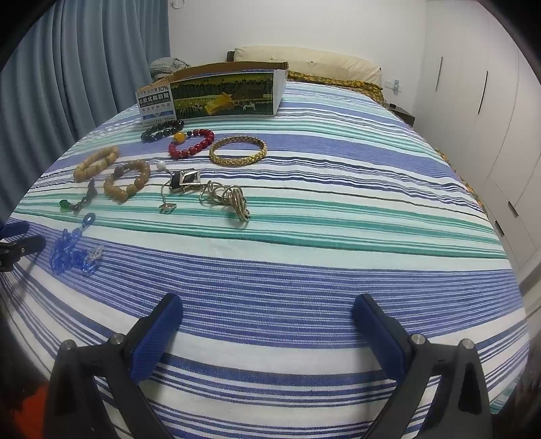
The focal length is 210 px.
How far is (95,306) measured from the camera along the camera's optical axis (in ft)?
0.324

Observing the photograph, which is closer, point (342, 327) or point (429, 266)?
point (342, 327)

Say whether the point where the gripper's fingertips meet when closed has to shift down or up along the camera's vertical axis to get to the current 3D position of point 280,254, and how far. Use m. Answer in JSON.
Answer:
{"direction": "up", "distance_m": 0.023}

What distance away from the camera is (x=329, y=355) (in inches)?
3.51

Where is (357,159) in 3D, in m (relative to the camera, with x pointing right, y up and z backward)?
(0.109, 0.088, -0.218)

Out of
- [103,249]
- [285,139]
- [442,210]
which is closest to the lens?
[103,249]

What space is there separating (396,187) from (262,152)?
148 millimetres

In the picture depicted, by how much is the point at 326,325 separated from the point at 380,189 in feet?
0.471

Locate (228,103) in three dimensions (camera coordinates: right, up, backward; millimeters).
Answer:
(-64, 221, -301)

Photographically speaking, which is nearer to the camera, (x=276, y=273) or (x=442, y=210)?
(x=276, y=273)

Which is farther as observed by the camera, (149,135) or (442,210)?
(149,135)

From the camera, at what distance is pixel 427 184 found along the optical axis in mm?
192

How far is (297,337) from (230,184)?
13.8cm

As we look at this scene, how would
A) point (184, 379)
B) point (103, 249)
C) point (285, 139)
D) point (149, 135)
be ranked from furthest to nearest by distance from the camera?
point (149, 135) → point (285, 139) → point (103, 249) → point (184, 379)

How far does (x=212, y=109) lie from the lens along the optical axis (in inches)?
12.16

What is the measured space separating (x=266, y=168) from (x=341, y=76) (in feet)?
7.669

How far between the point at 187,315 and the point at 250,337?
3.7cm

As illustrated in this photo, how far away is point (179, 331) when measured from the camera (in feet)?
0.318

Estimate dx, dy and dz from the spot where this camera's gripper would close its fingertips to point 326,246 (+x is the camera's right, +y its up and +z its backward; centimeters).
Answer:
(3.9, 2.7, -0.6)

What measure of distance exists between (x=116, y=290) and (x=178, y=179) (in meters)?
0.112

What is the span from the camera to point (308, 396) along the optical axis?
75 mm

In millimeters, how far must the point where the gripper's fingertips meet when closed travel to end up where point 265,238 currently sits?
35

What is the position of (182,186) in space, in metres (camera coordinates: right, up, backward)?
(-0.077, 0.043, -0.176)

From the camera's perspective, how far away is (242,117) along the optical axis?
309mm

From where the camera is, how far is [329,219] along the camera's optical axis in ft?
0.499

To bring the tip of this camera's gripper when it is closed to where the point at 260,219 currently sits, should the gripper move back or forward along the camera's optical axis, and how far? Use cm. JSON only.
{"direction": "forward", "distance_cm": 2.3}

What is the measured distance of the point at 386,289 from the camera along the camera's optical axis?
11.2 centimetres
